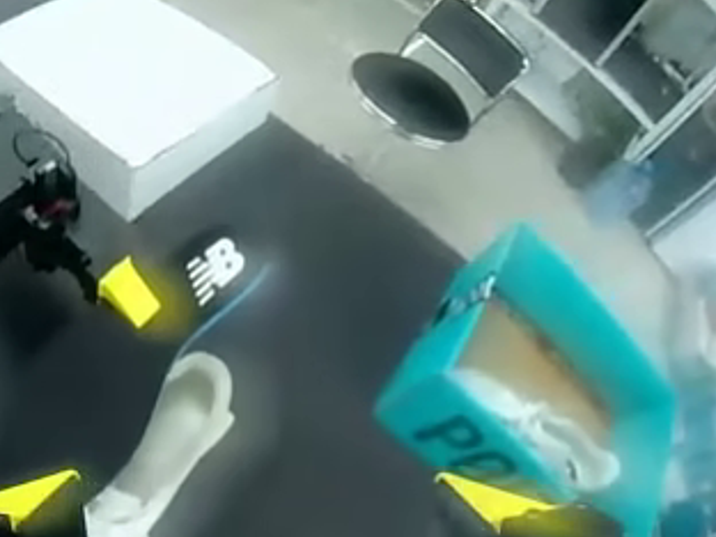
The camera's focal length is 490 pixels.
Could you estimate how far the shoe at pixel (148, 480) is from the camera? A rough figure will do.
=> The camera is separated from the shoe at pixel (148, 480) by 35 cm.
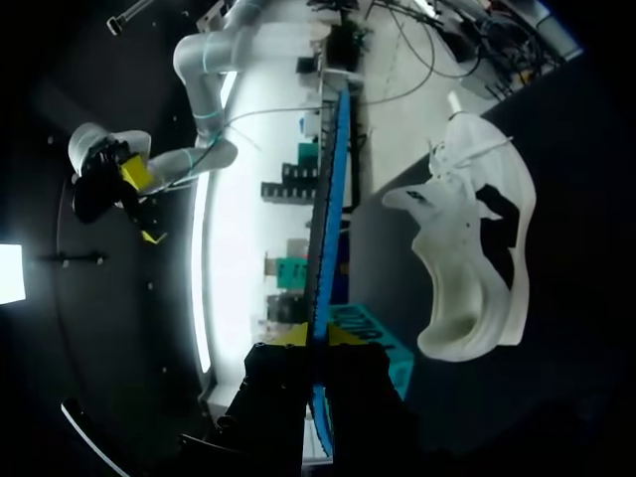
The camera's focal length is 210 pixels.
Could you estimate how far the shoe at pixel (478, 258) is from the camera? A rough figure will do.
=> The camera is separated from the shoe at pixel (478, 258) by 14 cm.
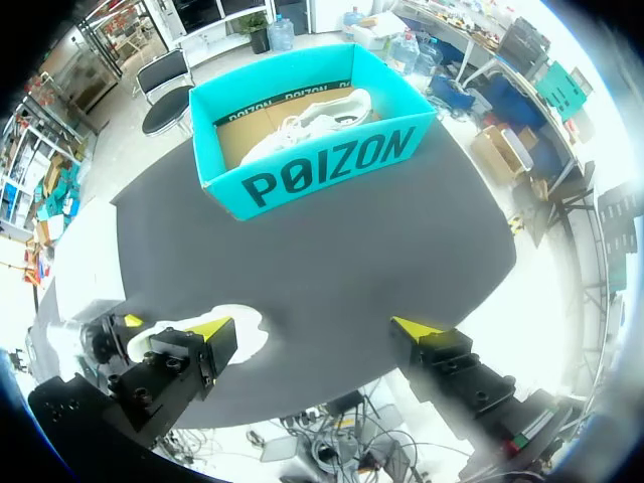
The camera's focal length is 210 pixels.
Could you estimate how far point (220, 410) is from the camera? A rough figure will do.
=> The camera is separated from point (220, 410) by 32 cm.
